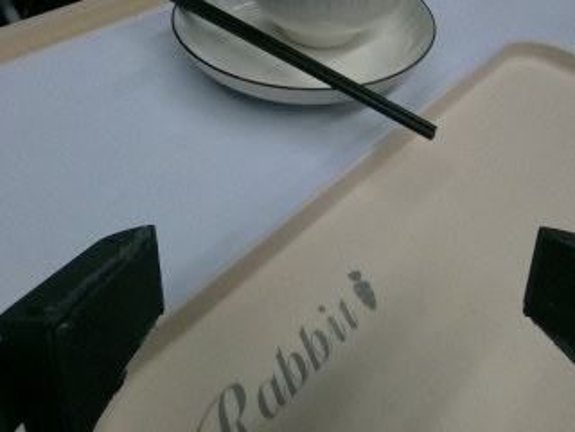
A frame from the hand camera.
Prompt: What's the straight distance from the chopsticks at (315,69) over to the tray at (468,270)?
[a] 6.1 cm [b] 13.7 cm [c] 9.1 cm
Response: b

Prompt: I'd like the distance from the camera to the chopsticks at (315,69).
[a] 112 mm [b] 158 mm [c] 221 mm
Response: c

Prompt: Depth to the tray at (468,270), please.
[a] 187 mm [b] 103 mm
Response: a

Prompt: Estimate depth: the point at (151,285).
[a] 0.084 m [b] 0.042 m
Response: a

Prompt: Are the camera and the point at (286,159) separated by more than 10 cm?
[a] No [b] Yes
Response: b

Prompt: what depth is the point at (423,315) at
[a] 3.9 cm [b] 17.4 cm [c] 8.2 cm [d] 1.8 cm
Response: b

